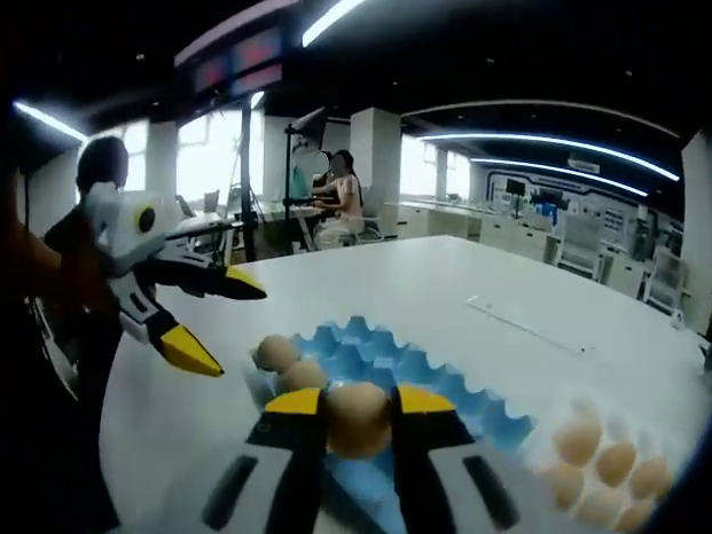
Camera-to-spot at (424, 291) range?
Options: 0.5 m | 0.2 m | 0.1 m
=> 0.5 m
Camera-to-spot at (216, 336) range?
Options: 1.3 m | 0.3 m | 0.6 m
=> 0.3 m
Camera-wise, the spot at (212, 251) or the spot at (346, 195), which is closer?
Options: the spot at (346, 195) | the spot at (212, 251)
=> the spot at (212, 251)
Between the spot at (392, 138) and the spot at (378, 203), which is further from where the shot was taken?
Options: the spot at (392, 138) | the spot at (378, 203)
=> the spot at (392, 138)
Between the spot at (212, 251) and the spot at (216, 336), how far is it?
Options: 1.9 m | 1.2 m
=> 1.9 m
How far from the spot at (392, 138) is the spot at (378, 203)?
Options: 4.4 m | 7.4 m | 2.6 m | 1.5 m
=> 2.6 m
